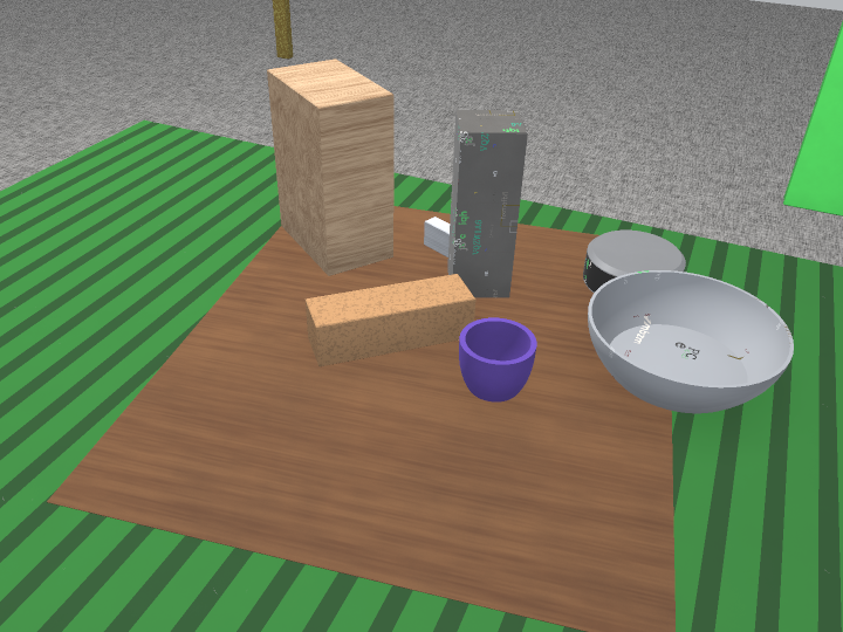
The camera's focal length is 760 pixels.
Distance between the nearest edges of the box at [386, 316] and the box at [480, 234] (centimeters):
1.9
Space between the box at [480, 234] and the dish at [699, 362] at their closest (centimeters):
7.8
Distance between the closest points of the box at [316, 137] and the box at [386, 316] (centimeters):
8.5
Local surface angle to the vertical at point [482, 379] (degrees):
6
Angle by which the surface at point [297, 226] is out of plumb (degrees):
0
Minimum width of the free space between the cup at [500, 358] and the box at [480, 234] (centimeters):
8.6
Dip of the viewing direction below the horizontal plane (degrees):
36
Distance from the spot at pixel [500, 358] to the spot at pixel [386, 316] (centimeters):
9.3
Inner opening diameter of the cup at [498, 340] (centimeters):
4.7
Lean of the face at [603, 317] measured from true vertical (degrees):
28
